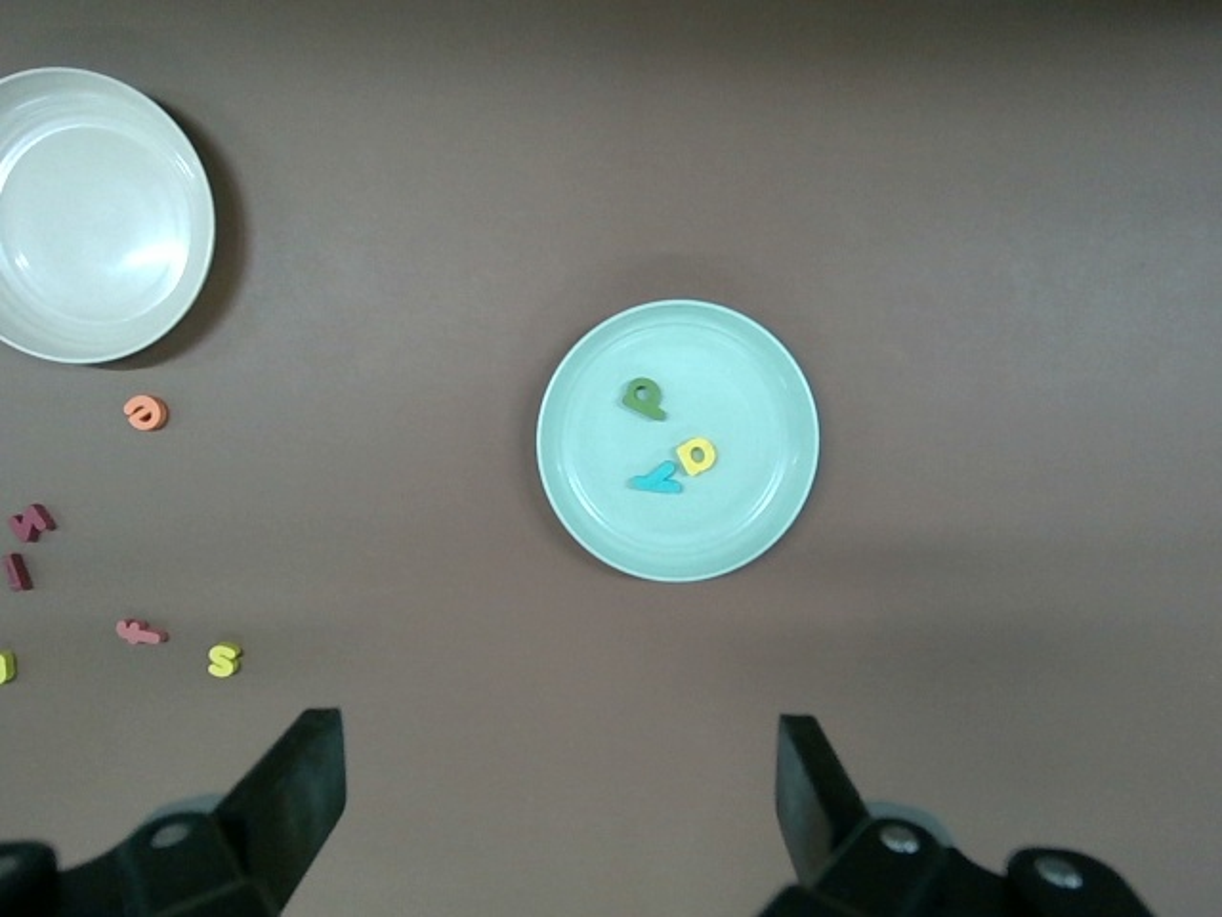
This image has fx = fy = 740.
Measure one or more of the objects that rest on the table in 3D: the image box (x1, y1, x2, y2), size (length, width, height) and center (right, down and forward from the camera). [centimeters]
turquoise plate: [537, 300, 819, 583], [19.5, 19.4, 2.1], [4.8, -1.1, 53.5] cm

